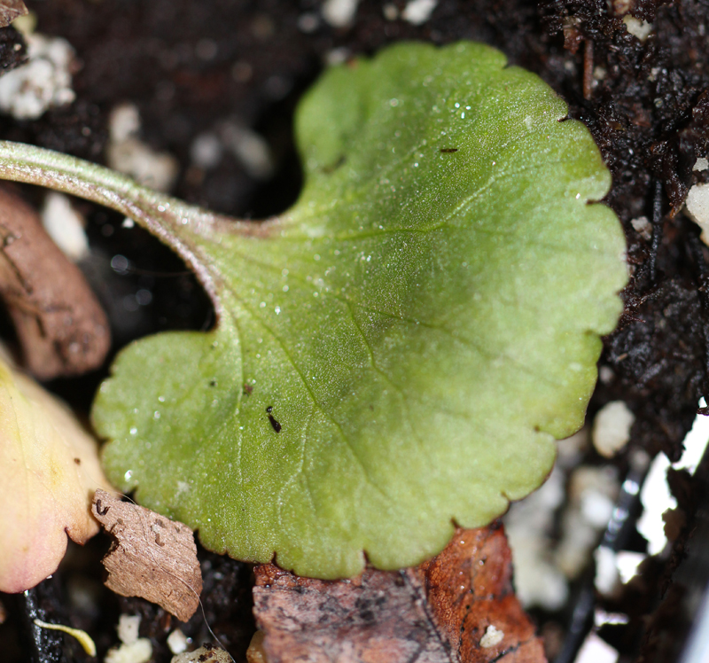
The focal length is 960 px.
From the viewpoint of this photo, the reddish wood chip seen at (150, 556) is 1.9 in away.
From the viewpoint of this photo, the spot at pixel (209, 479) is 1.9 in away.
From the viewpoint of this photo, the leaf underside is 1.9 in away.
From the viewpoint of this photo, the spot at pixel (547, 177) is 1.8 in away.
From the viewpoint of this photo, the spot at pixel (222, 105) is 2.6 in away.
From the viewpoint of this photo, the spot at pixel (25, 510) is 1.8 in away.
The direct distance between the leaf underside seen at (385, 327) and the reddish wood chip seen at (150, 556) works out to 0.6 in.
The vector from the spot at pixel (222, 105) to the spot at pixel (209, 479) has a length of 1.1 in.
